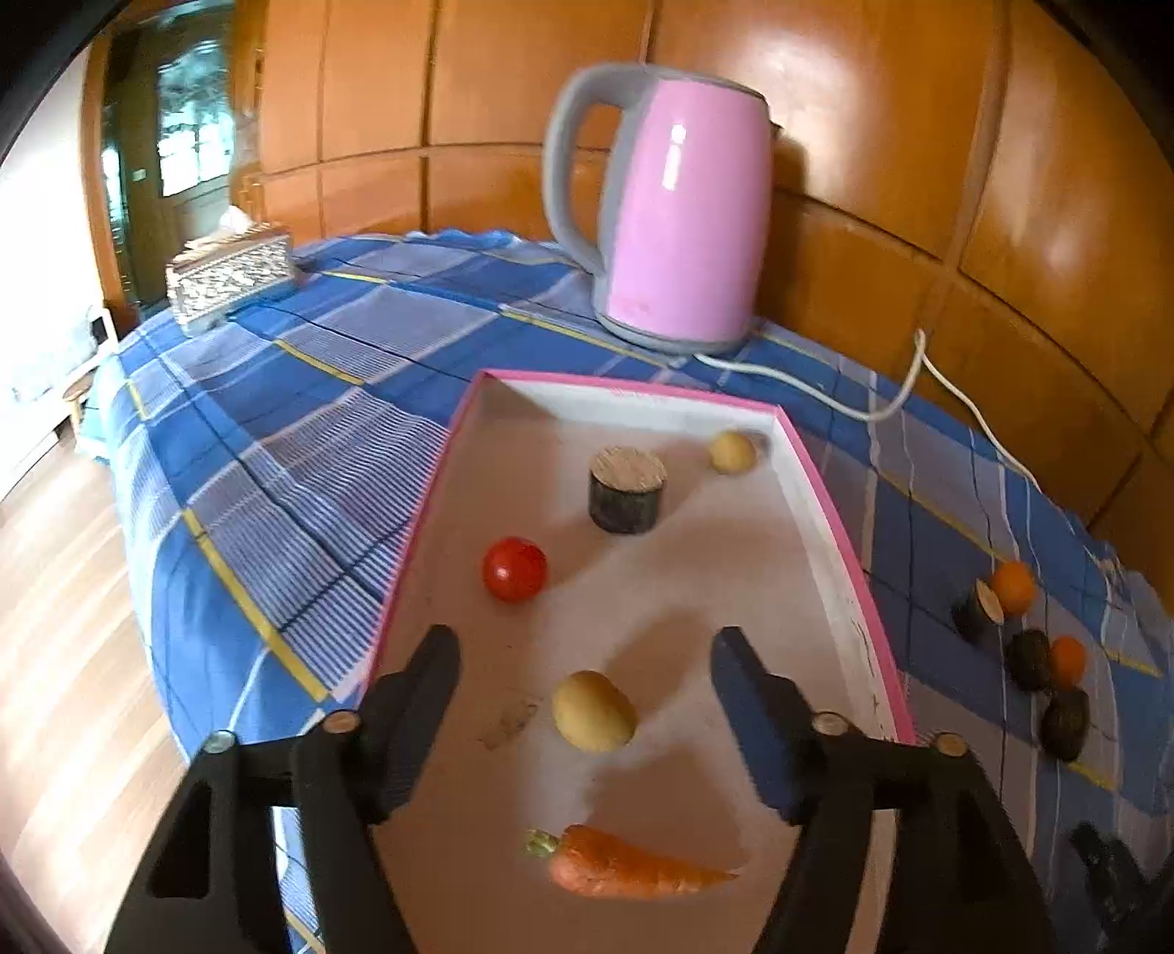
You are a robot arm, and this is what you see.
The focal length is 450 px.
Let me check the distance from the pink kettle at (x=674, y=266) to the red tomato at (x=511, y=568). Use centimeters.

Just about 26.2cm.

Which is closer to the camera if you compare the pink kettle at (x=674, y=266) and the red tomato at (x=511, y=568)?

Looks like the red tomato.

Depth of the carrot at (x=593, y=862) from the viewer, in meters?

0.095m.

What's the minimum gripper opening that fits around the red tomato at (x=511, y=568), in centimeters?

Somewhere near 2.4cm.

